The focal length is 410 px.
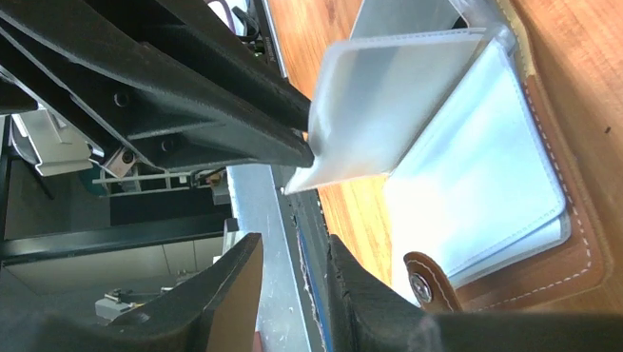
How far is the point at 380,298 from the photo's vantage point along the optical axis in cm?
8.6

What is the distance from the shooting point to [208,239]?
4.112 meters

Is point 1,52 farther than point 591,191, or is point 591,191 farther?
point 1,52

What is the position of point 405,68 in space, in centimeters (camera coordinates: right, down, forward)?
(3.0, -3.4, 13.1)

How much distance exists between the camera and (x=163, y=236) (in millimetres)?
3933

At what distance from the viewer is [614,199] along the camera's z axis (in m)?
0.105

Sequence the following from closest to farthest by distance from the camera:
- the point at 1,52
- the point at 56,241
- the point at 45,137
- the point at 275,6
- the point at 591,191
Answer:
the point at 591,191 < the point at 1,52 < the point at 275,6 < the point at 45,137 < the point at 56,241

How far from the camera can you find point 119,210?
4.857 metres

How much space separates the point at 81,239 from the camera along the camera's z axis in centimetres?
371.1

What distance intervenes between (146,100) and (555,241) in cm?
15.2

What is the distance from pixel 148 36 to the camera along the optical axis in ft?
0.523

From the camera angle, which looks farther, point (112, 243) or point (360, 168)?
point (112, 243)

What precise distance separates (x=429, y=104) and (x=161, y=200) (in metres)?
5.232

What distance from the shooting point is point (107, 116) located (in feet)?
0.527

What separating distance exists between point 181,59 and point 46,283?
471.2 centimetres

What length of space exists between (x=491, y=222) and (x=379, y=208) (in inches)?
4.23

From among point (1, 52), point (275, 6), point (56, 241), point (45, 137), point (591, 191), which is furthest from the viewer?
point (56, 241)

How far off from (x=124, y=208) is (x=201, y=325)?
5324 mm

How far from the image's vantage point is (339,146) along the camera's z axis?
6.15 inches

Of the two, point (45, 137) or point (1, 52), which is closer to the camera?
point (1, 52)

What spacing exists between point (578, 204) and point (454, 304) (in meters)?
0.043

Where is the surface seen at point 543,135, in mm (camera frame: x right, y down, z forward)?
(64, -11, 113)

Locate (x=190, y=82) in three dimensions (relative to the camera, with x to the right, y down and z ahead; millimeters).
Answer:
(-43, -33, 145)
